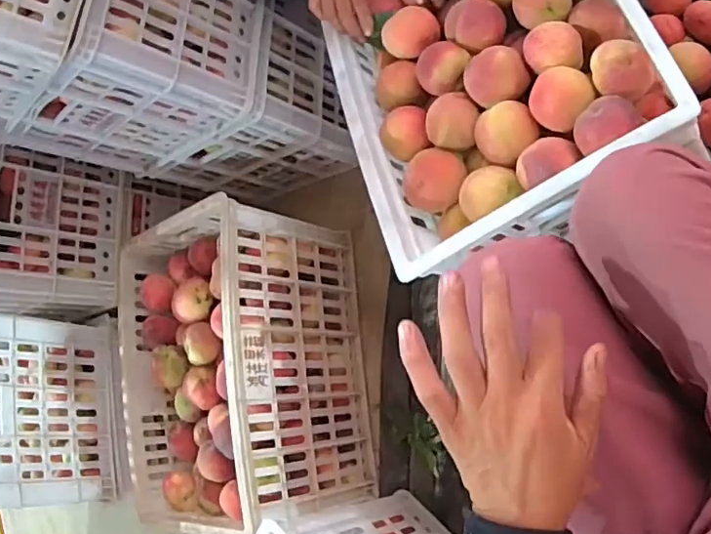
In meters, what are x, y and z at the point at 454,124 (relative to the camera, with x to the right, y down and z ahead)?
(0.104, -0.158, 0.644)

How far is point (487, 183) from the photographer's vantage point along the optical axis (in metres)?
0.616

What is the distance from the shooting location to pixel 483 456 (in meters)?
0.319

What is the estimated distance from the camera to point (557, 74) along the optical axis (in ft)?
1.878

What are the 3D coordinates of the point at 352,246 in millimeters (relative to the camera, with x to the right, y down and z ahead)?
(-6, -37, 1095)

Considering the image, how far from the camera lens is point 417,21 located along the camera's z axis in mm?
715

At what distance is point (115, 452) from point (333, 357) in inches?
18.26

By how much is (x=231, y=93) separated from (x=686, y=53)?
636mm

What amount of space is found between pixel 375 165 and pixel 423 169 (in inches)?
2.28

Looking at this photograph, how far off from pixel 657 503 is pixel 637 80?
0.411 meters

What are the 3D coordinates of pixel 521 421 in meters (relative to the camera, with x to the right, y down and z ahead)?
(0.088, 0.084, 0.309)

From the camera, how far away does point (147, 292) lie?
103.9 cm

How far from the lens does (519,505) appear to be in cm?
30.8

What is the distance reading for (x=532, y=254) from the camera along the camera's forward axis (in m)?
0.394

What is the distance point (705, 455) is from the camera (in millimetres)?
376

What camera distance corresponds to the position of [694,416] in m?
0.373
